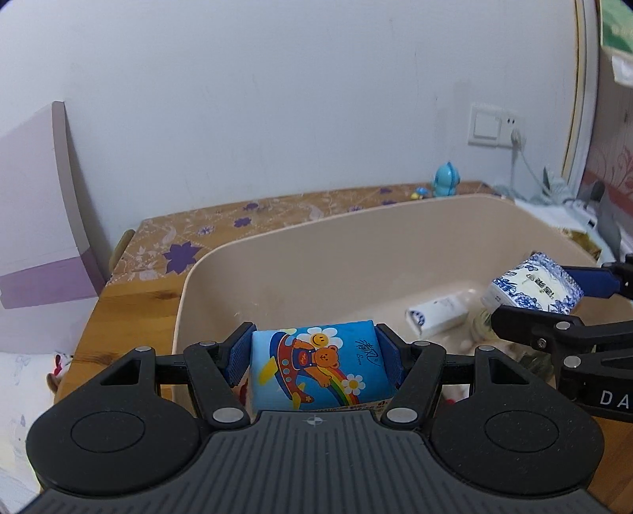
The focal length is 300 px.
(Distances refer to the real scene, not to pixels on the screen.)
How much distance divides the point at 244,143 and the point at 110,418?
48.6 centimetres

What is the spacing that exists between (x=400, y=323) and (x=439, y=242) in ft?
0.286

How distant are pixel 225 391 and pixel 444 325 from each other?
9.80 inches

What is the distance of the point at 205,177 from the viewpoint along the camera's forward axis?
49.0cm

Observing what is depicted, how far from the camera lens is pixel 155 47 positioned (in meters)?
0.333

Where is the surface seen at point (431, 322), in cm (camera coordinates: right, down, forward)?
(11.2, 6.1, 26.6)

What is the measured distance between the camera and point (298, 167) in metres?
0.511

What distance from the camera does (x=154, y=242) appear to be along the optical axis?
1.437 ft

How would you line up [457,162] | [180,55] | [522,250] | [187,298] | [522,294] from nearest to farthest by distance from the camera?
[522,294] → [187,298] → [522,250] → [180,55] → [457,162]

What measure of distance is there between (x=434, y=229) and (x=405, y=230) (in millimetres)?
33

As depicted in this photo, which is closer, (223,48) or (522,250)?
(522,250)

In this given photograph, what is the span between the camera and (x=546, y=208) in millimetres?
350

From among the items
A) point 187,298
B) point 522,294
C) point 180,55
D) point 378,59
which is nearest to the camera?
point 522,294

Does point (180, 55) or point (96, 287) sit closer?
point (180, 55)

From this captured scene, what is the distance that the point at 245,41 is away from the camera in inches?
14.35

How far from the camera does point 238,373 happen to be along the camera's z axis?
0.109 meters

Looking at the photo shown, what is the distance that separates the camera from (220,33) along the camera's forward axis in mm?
347

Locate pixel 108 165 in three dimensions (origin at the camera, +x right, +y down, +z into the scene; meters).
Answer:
(-0.384, -0.175, 0.430)

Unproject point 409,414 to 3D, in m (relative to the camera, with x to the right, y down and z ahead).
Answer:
(0.022, 0.036, 0.060)

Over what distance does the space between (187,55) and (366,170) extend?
0.385 meters

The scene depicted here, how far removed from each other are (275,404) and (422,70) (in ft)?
1.821

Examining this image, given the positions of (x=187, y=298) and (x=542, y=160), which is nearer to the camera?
(x=187, y=298)

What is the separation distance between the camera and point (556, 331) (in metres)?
0.089
